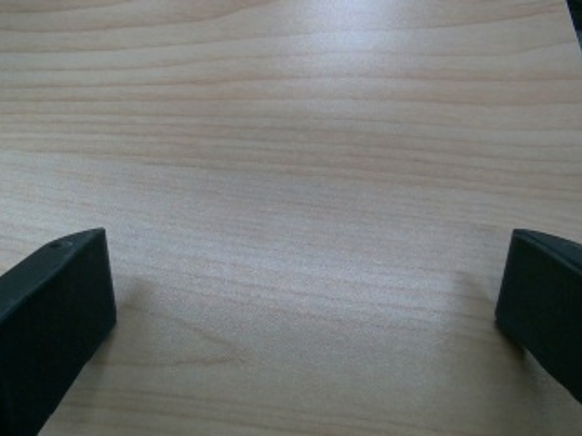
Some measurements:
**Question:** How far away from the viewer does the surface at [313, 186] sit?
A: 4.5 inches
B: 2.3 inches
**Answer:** A

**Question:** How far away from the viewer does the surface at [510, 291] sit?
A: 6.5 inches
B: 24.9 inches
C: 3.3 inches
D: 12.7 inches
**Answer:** C

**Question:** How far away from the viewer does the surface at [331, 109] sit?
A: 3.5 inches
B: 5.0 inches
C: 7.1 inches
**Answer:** B

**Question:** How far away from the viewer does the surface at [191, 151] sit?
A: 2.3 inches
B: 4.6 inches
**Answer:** B

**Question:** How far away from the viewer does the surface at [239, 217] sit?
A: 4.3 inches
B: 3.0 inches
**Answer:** A

